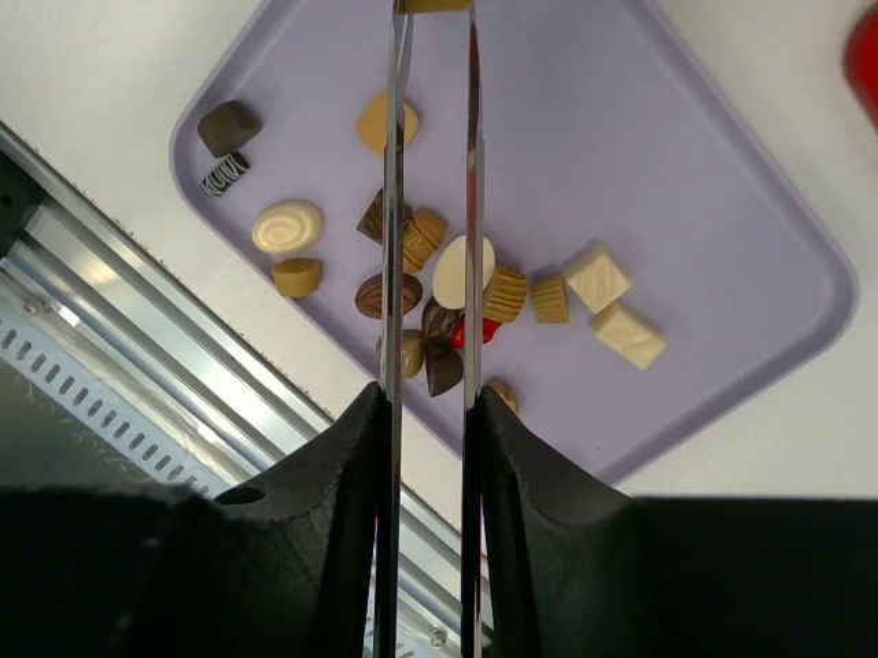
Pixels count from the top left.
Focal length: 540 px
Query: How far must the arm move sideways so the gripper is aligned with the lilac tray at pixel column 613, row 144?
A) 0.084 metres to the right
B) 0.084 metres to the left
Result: A) 0.084 metres to the right
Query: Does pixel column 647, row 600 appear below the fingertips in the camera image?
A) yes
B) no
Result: A) yes
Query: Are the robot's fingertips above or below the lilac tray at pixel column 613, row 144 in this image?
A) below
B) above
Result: A) below
